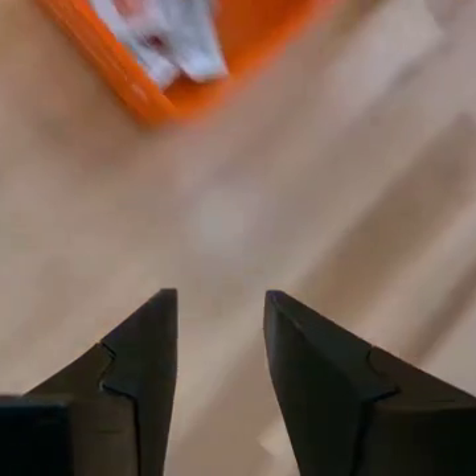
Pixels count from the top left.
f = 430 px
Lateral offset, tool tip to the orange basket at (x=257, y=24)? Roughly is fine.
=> Right 3 cm
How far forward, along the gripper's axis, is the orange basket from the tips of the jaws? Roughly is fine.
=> 15 cm
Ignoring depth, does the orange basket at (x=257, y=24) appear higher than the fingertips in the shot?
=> Yes
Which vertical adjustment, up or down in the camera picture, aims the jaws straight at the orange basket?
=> Up
